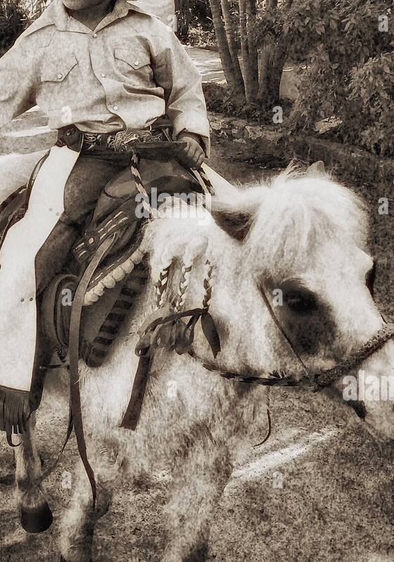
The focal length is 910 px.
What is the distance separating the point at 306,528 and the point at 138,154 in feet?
5.24

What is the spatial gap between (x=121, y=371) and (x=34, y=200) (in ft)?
2.35

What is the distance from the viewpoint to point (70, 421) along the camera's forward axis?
11.3 ft

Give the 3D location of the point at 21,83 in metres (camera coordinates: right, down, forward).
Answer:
(-0.67, -0.76, 3.46)

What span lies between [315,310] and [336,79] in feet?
3.84

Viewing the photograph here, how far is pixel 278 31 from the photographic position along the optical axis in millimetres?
3727

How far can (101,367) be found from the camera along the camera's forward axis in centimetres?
332

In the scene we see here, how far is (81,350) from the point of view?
3.32 metres

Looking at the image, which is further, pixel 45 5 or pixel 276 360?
pixel 45 5

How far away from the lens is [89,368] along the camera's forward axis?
335 centimetres

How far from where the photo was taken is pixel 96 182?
3390 mm

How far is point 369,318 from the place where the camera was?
9.86 ft

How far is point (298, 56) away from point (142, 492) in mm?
1869

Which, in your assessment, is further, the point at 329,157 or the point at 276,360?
the point at 329,157

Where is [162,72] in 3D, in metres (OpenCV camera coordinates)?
(-0.13, -0.81, 3.48)

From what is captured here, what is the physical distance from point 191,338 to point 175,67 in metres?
1.07

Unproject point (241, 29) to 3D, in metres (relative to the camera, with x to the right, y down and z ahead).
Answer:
(0.19, -1.04, 3.75)

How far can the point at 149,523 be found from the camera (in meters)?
3.62

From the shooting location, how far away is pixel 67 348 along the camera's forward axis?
339cm

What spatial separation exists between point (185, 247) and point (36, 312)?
65 centimetres
